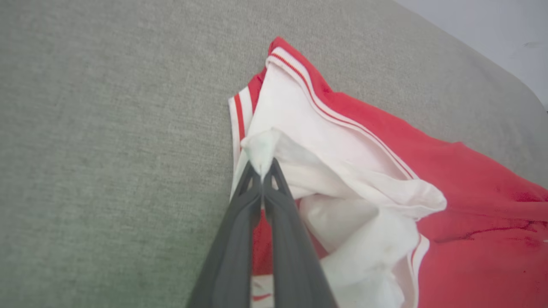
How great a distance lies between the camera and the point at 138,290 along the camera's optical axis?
10.2cm

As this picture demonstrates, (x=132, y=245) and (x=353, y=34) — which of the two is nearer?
(x=132, y=245)

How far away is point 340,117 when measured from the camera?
0.171 metres

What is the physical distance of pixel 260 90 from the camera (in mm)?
153

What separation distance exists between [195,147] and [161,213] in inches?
1.66

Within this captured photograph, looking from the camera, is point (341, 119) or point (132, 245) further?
point (341, 119)

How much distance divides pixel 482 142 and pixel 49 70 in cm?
40.8

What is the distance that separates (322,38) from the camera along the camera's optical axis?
0.206 metres

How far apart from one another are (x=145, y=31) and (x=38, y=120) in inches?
3.42

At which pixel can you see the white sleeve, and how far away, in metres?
[300,111], 0.160 metres

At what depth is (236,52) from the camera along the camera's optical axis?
16.5 centimetres

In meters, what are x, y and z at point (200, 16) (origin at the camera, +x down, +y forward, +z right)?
(-0.105, 0.167, -0.059)

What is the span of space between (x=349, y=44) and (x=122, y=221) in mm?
242

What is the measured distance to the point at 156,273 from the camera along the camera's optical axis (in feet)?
0.350

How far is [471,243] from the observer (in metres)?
0.181

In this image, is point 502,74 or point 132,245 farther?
point 502,74

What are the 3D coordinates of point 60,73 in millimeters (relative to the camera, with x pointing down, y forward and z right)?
(-44, 120, -128)

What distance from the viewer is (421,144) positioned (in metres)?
0.194
